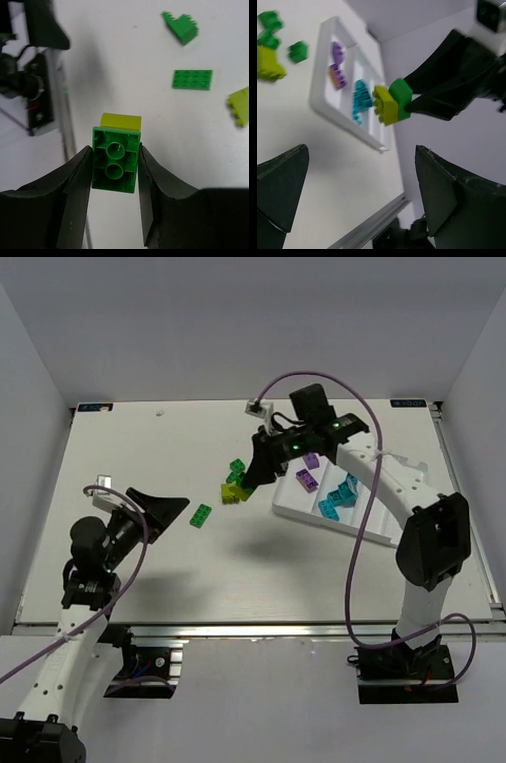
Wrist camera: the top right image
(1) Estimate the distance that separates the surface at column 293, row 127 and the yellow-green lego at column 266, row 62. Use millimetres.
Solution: 122
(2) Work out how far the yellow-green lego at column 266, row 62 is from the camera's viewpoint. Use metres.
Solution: 0.307
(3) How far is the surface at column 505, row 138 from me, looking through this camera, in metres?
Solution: 0.774
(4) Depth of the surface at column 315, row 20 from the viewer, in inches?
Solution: 20.0
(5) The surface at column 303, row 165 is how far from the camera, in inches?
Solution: 5.3
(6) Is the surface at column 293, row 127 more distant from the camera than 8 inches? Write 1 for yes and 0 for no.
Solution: 1
